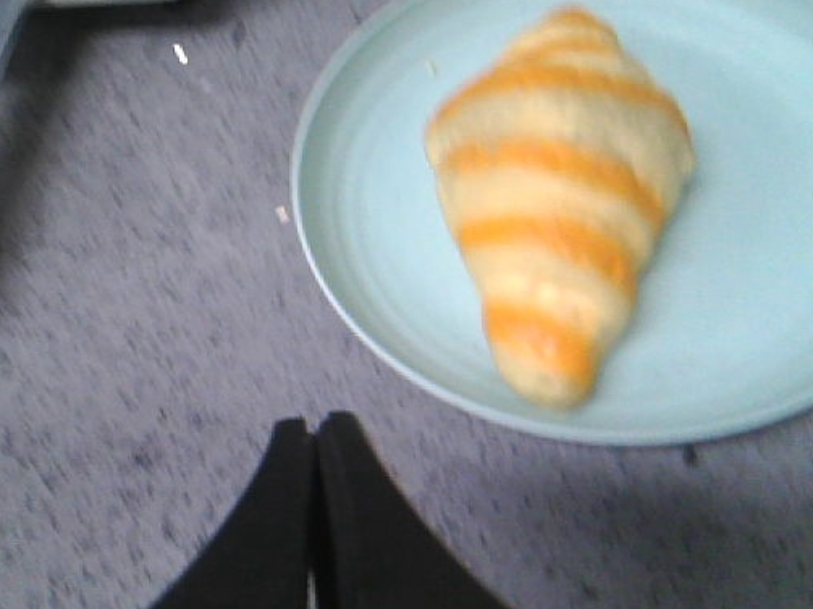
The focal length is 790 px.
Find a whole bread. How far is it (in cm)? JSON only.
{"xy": [561, 199], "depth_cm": 23.3}
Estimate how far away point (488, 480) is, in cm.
23.9
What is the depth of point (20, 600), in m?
0.24
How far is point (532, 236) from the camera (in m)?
0.23
